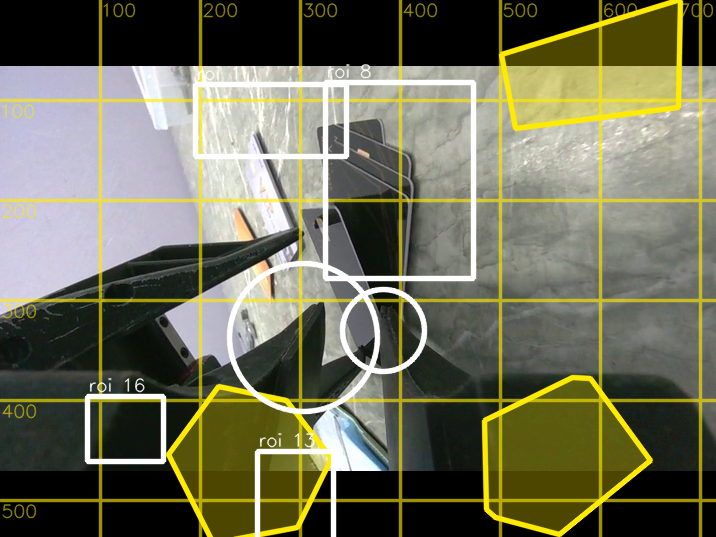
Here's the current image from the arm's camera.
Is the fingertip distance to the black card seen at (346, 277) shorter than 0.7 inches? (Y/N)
N.
